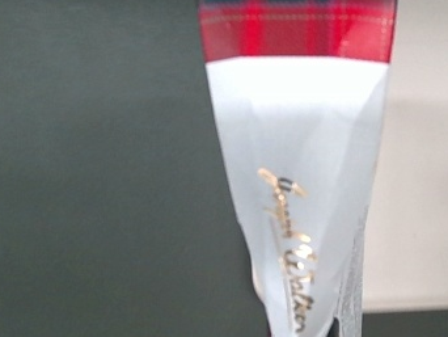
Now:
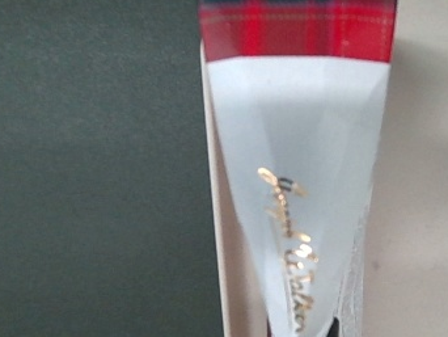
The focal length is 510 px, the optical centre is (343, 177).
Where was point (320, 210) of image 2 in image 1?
moved
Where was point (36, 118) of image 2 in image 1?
[140, 59]
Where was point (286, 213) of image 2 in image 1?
moved
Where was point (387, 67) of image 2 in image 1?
moved
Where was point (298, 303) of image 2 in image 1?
moved
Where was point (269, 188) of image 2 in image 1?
moved
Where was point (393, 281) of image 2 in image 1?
hidden
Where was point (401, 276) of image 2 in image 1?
hidden
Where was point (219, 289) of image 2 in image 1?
hidden
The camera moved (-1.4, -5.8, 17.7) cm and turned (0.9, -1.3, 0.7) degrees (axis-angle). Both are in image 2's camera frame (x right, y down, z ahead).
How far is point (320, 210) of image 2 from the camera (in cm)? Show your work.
Same point in image 1: it moved, so can't triangulate
Depth ~ 11.7 cm
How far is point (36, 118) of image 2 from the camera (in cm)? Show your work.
Same point in image 1: (140, 59)
Lens distortion: small
Corrected for the turn = (140, 59) rotated by (-0.9, 1.3, -0.7) degrees = (153, 71)
Shift in x = 153 - 36 = 117 px
Pixels from centre = 153 - 343 = -190 px
Depth = (focal length * move right - pixels from centre * move ahead) / shift = (510 * (-1.4) - (-190) * 17.7) / 117 = (-714 - (-3363)) / 117 = 2649 / 117 = 22.6 cm
